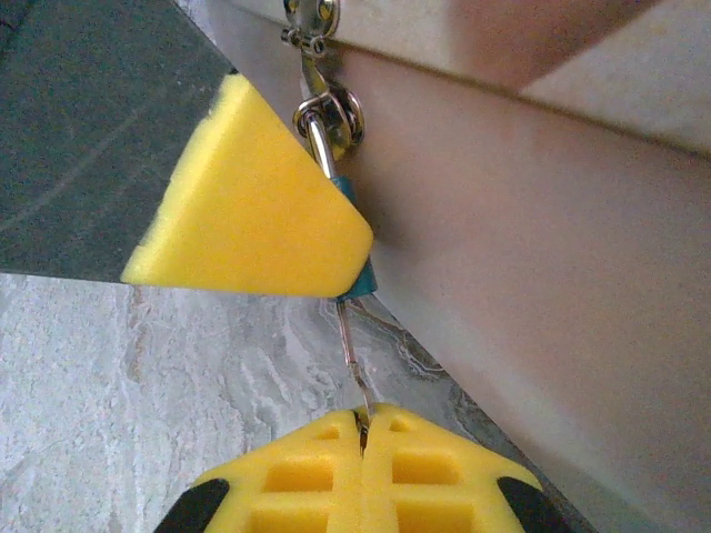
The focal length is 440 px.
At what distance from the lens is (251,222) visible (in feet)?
0.21

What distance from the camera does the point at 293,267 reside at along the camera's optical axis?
7.1 centimetres

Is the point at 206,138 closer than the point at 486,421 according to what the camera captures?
Yes

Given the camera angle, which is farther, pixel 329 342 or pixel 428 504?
pixel 329 342

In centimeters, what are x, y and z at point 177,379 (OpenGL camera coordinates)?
(-8.4, -5.3, -20.0)

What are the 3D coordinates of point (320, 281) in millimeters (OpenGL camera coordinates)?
(-7, -3, -76)

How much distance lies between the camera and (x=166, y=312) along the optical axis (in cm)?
23.3

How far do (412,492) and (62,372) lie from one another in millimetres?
238

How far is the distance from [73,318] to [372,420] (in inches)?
9.64

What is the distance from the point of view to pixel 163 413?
0.19 metres

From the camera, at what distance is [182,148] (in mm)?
57

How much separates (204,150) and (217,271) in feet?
0.06

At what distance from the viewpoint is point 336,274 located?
0.08m

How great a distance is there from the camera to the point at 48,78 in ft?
0.15

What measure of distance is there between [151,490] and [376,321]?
111 mm

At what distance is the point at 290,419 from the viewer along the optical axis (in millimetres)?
168

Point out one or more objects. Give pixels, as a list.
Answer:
- key [349,339]

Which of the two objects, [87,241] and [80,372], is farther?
[80,372]
